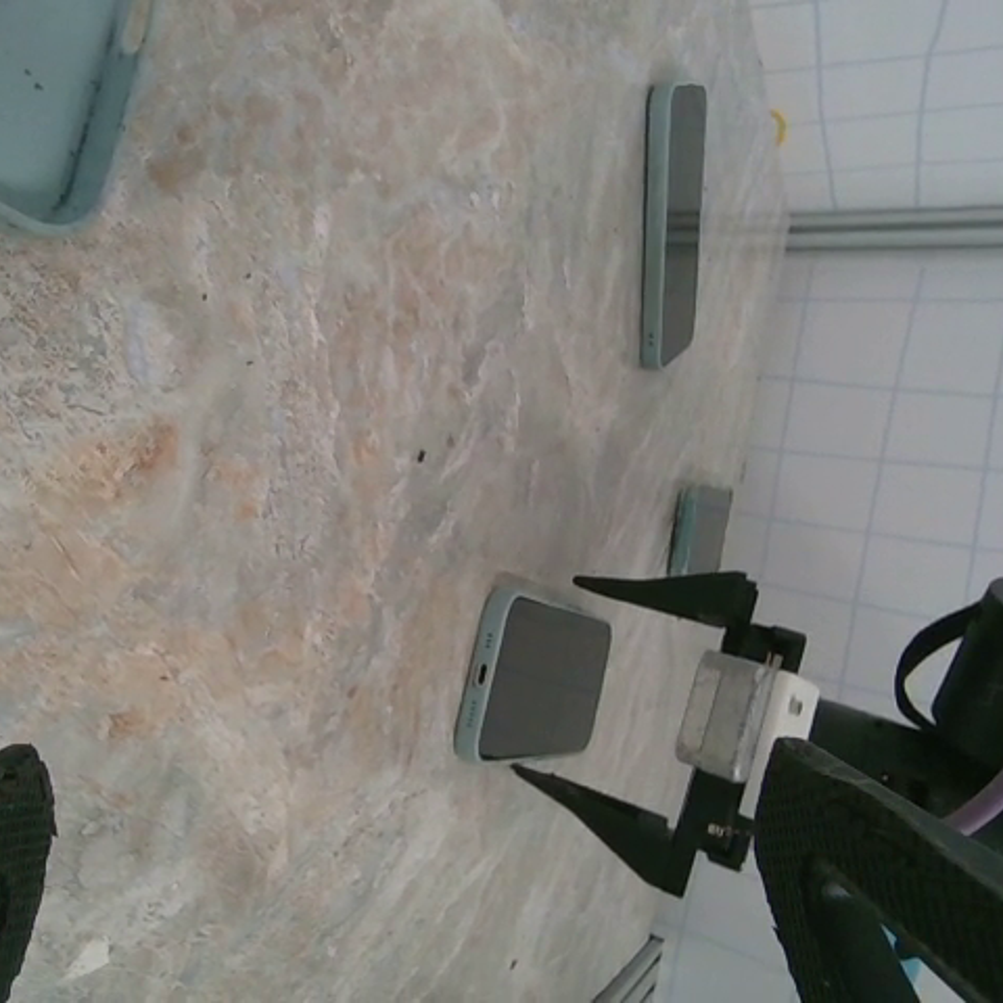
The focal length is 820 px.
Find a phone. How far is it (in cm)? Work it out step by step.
Location: (675, 113)
Edge pixels: (667, 365), (678, 85)
Apparent span = √((678 − 667)² + (365 − 85)²) = 280 px
Actual span ≈ 14.5 cm
Depth = focal length × actual span ÷ apparent span = 820 × 14.5 ÷ 280 = 42.5 cm
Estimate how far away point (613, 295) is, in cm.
41.1
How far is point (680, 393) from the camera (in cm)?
54.3
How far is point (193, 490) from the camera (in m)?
0.19
